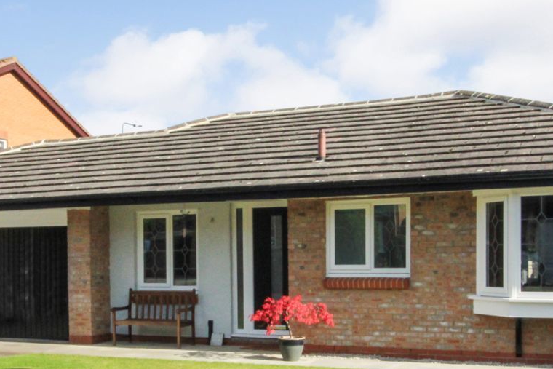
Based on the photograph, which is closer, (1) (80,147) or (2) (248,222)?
(2) (248,222)

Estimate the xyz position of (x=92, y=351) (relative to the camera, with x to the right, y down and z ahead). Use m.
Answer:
(-3.20, 2.91, 13.85)

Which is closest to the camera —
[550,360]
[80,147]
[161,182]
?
[550,360]

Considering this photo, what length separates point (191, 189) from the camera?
44.6 feet

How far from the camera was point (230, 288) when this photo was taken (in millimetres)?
14769

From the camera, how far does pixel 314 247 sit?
13.5m

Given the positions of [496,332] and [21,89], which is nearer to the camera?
[496,332]

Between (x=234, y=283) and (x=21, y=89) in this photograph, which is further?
(x=21, y=89)

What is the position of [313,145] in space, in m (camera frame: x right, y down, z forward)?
(0.65, -0.68, 14.64)

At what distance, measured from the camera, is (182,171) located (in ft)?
47.9

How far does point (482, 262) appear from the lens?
12.2 metres

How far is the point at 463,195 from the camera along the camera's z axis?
1254 cm

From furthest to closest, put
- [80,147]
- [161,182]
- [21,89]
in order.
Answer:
[21,89]
[80,147]
[161,182]

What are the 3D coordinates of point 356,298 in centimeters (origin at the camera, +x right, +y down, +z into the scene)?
(129, 184, 1310)

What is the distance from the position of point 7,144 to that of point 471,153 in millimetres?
20448

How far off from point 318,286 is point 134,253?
414 cm

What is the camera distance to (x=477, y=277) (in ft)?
40.2

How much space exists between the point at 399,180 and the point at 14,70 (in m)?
20.7

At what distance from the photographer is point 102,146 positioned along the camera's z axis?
17528 mm

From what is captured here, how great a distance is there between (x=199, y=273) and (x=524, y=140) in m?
6.21

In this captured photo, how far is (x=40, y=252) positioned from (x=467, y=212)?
8477mm

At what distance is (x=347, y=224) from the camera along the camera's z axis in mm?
13467

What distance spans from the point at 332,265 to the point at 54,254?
5.91 m
